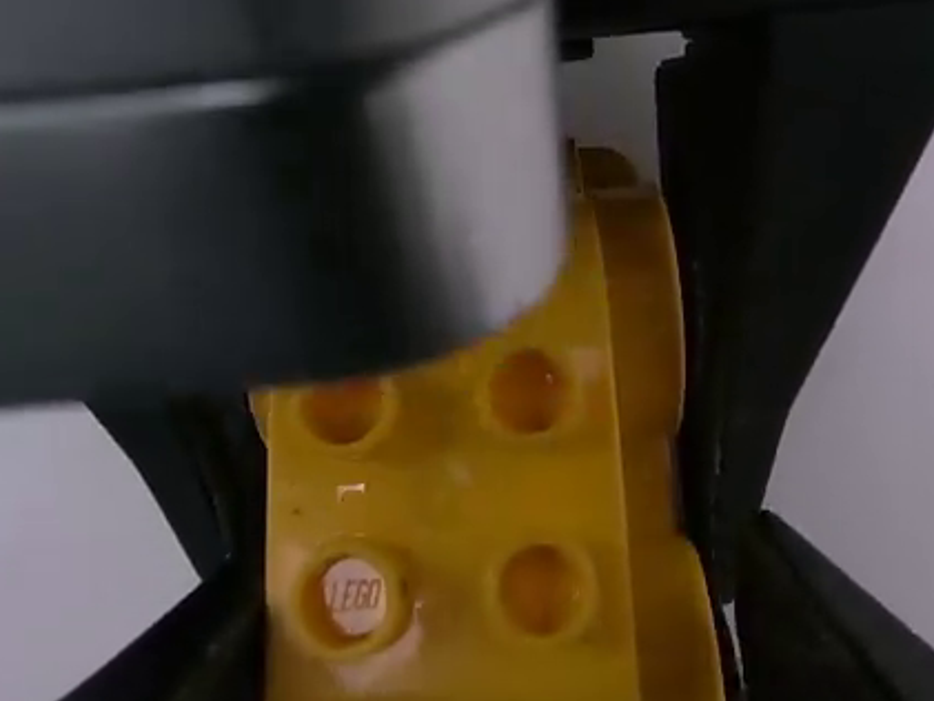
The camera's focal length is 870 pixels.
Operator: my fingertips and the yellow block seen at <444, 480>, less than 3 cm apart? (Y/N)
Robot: Y.
